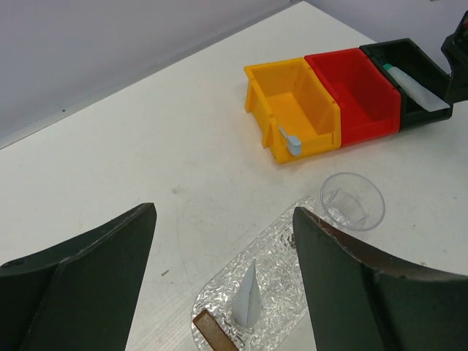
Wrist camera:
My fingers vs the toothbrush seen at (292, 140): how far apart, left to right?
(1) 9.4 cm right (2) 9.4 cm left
(1) 9.4 cm right
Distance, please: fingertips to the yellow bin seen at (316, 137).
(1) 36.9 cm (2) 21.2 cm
(1) 36.9 cm
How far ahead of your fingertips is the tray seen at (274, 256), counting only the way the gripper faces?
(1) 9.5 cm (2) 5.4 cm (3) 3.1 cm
(1) 9.5 cm
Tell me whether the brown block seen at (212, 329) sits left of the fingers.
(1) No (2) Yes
(2) Yes
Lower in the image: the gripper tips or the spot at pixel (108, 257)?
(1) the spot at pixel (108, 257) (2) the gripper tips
(1) the spot at pixel (108, 257)
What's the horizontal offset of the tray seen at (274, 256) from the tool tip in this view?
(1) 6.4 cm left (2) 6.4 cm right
(2) 6.4 cm right
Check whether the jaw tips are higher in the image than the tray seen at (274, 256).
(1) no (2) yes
(2) yes
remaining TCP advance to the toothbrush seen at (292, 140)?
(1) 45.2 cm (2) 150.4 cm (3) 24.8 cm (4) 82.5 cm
(3) 24.8 cm
